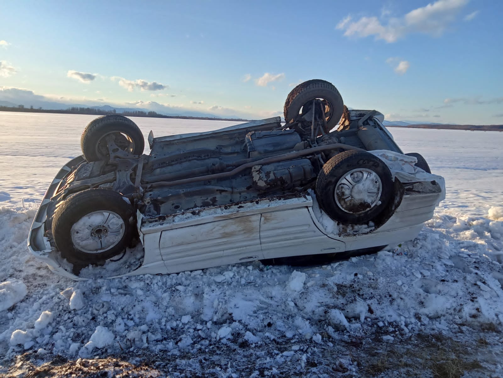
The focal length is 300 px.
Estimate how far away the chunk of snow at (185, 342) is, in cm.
252.1
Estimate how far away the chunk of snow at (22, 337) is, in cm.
246.7
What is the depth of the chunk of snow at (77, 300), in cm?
281.1
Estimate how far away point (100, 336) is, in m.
2.482
